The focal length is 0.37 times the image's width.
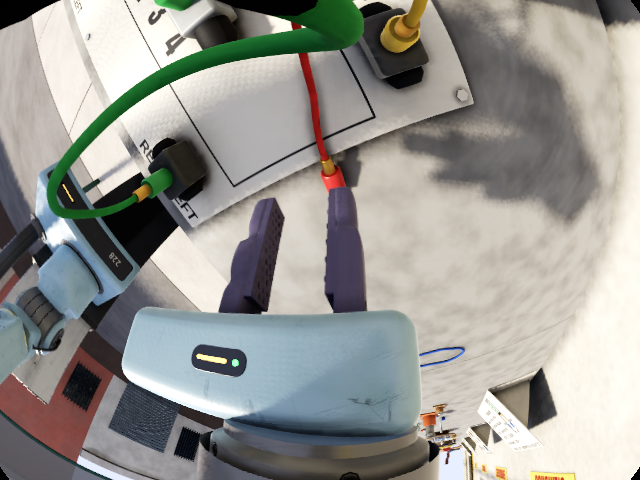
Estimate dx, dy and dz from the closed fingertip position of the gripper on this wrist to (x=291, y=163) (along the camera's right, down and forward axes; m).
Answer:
(-0.029, -0.043, 0.069)

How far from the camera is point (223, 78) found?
5.77 inches

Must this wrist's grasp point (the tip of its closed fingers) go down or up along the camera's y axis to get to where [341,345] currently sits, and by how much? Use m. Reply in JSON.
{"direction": "down", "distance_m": 0.045}

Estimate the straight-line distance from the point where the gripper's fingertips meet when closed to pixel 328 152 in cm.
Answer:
7.8

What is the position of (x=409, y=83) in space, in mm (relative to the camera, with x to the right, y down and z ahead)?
(55, -96, 116)

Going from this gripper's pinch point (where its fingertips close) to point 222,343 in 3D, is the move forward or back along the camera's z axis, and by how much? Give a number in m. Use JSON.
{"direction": "back", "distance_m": 0.059}

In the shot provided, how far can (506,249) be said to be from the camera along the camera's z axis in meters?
0.226

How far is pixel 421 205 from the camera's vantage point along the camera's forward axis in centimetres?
21.2

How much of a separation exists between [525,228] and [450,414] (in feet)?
3.243

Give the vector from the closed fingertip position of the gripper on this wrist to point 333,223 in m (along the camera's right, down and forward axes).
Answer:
(0.000, 0.013, -0.021)

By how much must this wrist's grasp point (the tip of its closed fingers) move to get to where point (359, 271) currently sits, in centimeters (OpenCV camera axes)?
(0.8, 3.0, -3.8)

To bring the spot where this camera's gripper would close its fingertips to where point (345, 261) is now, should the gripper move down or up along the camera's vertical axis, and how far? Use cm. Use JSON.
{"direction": "down", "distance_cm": 2.7}

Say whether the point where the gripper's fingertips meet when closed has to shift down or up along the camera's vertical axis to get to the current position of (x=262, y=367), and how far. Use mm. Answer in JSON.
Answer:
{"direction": "down", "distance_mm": 51}

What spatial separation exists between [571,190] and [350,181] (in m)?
0.278

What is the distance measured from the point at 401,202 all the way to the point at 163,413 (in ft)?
28.601

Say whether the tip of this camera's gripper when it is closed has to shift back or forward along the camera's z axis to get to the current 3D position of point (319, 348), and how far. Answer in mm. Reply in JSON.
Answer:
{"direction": "back", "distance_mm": 65}

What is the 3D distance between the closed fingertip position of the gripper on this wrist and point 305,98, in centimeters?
9.4

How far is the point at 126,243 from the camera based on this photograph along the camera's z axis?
2.035 feet

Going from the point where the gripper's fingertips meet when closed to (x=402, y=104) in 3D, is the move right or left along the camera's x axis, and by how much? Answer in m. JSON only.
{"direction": "right", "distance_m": 0.055}

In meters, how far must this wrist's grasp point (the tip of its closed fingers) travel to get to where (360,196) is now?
0.106
